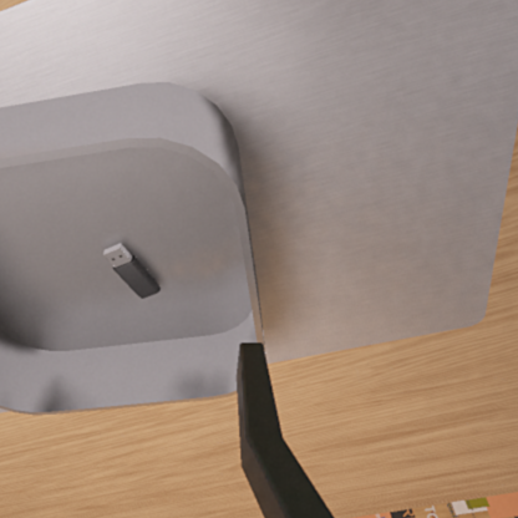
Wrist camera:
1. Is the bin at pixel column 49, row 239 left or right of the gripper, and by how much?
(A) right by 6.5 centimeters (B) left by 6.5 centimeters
B
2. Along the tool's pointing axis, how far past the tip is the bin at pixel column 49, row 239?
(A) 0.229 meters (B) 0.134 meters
B
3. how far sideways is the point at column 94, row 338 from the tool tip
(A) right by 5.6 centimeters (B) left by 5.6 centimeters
B
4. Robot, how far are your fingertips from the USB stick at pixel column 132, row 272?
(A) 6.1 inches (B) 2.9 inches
A
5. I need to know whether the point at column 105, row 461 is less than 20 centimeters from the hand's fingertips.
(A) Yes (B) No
B
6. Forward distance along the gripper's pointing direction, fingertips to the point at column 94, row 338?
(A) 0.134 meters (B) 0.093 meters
A
